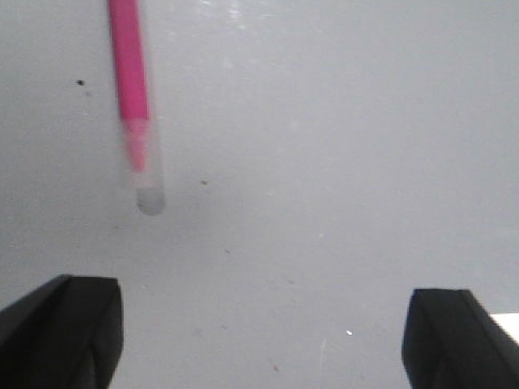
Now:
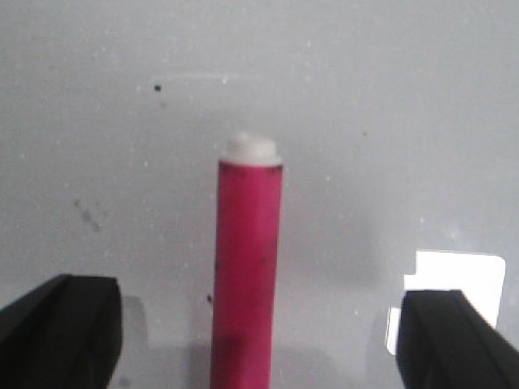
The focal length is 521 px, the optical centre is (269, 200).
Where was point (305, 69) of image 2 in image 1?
out of view
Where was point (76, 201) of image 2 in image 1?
out of view
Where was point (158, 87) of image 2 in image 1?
out of view
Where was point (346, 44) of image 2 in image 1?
out of view
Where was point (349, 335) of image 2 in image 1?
[193, 43]
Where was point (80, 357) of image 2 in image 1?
on the gripper
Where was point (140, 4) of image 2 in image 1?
out of view
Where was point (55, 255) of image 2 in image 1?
[44, 22]
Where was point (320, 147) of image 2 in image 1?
out of view
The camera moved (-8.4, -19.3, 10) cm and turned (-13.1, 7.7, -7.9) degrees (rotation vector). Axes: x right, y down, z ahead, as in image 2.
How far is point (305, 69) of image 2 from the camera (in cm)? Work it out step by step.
Match in image 1: out of view, so can't triangulate
Estimated depth ≈ 13.7 cm
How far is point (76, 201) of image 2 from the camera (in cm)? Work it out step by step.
Match in image 1: out of view, so can't triangulate
Estimated depth ≈ 13.9 cm
